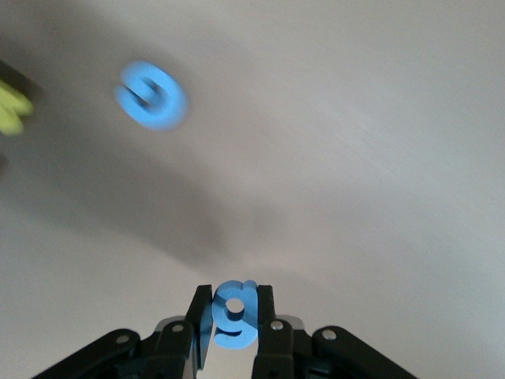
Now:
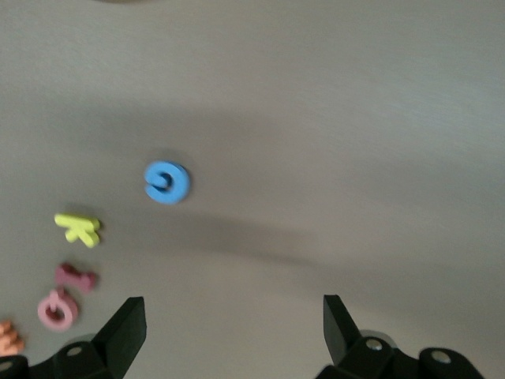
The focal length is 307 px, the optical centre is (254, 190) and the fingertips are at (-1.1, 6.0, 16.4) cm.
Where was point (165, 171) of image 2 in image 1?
[156, 81]
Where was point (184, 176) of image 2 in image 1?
[180, 100]
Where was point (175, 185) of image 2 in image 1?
[162, 107]
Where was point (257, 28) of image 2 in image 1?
out of view
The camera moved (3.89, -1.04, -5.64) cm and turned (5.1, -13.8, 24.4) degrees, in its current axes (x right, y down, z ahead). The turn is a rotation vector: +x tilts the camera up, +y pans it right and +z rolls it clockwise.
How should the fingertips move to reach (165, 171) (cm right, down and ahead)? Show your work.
Match in image 1: (156, 81)
Lens distortion: small
Without the rotation = (156, 81) rotated by (-5.1, 13.8, -24.4) degrees = (205, 147)
Disparity in x = 205 − 165 = 40 px
Pixels from centre = 205 − 254 = -49 px
Depth = (focal length × move right − pixels from centre × move ahead) ÷ disparity = (307 × 3.89 − (-49) × (-5.64)) ÷ 40 = (1194.23 − 276.36) ÷ 40 = 917.87 ÷ 40 = 22.9 cm
Right of the camera = (x − centre x) × depth ÷ focal length = (165 − 254) × 22.9 ÷ 307 = -6.6 cm
Down from the camera = (y − centre y) × depth ÷ focal length = (171 − 190) × 22.9 ÷ 307 = -1.4 cm
Offset = (right, down, depth) − fingertips = (-6.6, -1.4, 22.9) − (-1.1, 6.0, 16.4) = (-5.5, -7.4, 6.5) cm
Between the fingers? no
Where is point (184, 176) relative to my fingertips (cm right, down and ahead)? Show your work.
Match in image 1: (180, 100)
Lens distortion: small
Without the rotation = (180, 100) rotated by (-5.1, 13.8, -24.4) degrees = (231, 152)
Disparity in x = 231 − 184 = 47 px
Pixels from centre = 231 − 254 = -23 px
Depth = (focal length × move right − pixels from centre × move ahead) ÷ disparity = (307 × 3.89 − (-23) × (-5.64)) ÷ 47 = (1194.23 − 129.72) ÷ 47 = 1064.51 ÷ 47 = 22.6 cm
Right of the camera = (x − centre x) × depth ÷ focal length = (184 − 254) × 22.6 ÷ 307 = -5.2 cm
Down from the camera = (y − centre y) × depth ÷ focal length = (176 − 190) × 22.6 ÷ 307 = -1.0 cm
Offset = (right, down, depth) − fingertips = (-5.2, -1.0, 22.6) − (-1.1, 6.0, 16.4) = (-4.1, -7.0, 6.2) cm
Between the fingers? no
